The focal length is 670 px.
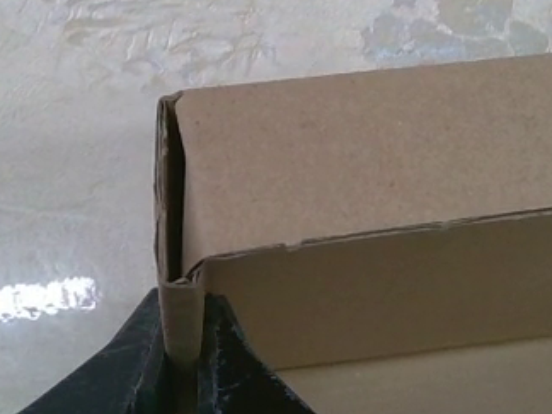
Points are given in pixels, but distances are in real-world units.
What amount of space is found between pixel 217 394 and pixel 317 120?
0.068m

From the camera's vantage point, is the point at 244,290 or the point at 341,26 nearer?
the point at 244,290

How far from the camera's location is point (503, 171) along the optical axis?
0.137 metres

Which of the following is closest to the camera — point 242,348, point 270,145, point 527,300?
point 242,348

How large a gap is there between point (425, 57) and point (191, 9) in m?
0.085

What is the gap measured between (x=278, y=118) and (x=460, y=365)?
12.0 centimetres

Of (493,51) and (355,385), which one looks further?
(493,51)

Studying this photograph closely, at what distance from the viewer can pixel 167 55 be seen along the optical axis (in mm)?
232

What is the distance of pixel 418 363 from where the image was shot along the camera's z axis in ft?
0.711

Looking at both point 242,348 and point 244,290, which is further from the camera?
point 244,290

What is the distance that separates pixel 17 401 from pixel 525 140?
163 millimetres

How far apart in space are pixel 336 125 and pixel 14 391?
0.445 feet

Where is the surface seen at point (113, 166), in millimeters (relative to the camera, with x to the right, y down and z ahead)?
(-55, -14, 221)

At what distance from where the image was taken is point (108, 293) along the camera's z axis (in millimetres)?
211

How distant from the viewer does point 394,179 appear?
133 millimetres

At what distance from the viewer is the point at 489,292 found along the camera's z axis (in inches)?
7.41

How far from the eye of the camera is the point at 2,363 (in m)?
0.203

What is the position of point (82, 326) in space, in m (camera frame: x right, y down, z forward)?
(-0.062, 0.038, 0.208)

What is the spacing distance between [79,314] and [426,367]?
0.369ft

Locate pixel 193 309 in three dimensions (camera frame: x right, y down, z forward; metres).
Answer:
(-0.015, 0.018, 0.115)

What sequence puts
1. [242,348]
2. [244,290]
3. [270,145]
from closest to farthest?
[242,348] → [270,145] → [244,290]

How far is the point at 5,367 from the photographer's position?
0.203 m

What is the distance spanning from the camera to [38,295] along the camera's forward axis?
20.9cm
